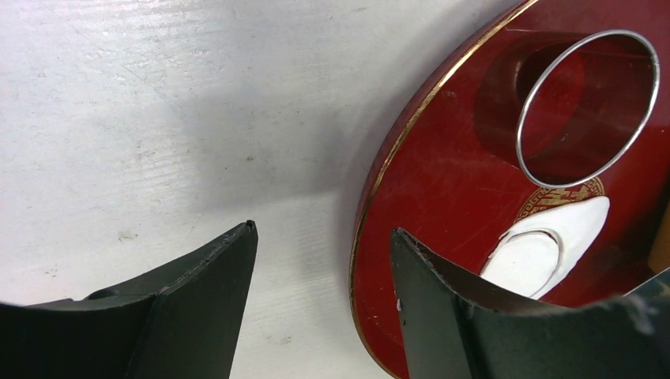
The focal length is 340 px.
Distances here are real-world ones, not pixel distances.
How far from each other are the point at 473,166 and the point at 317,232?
0.10 m

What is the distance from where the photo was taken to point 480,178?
0.641ft

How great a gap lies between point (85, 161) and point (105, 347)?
0.398ft

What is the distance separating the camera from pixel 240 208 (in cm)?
17.4

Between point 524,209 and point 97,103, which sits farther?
point 524,209

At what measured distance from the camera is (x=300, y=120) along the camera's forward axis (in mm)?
160

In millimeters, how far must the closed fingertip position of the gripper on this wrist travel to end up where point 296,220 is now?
39

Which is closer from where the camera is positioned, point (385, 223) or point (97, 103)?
point (97, 103)

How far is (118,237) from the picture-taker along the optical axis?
0.544 ft

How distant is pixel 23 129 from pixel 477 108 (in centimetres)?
20.2

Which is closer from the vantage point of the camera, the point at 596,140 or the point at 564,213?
the point at 596,140

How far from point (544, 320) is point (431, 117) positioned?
0.14 meters

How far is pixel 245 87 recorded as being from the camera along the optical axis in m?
0.15

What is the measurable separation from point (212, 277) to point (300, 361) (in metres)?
0.17

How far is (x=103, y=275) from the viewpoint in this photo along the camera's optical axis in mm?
173

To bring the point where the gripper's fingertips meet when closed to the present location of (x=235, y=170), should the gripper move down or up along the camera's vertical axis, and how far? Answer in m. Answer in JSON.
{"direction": "up", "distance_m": 0.028}

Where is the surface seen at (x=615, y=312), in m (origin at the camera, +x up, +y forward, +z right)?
(-0.012, 0.033, 0.028)

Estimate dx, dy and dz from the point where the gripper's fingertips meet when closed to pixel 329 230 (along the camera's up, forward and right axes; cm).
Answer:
(-0.4, 4.4, 0.3)

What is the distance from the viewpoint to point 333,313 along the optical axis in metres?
0.23

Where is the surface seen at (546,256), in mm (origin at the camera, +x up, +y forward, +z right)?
(-43, 235, 148)

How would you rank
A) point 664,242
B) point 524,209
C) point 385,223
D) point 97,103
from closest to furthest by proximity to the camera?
point 97,103 < point 385,223 < point 524,209 < point 664,242

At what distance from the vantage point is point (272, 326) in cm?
21.9

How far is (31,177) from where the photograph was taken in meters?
0.14

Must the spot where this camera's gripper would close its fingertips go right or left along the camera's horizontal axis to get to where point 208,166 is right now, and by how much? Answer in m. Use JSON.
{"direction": "left", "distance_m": 0.053}

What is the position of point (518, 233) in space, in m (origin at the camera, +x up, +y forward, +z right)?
(-0.026, 0.221, 0.121)

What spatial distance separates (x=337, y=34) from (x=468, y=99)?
73 mm

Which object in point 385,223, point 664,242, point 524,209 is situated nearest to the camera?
point 385,223
